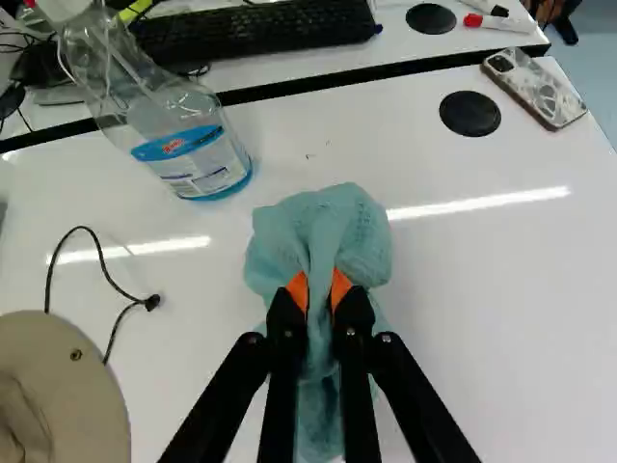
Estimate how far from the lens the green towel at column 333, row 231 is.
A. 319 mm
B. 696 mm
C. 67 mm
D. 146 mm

D

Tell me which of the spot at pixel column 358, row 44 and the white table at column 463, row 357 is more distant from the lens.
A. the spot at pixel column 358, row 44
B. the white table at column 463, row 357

A

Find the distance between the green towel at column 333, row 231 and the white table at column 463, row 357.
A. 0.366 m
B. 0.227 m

B

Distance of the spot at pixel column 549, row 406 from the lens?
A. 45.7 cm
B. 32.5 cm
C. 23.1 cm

C

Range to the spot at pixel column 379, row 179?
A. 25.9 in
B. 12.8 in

B

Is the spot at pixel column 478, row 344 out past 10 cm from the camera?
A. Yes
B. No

A

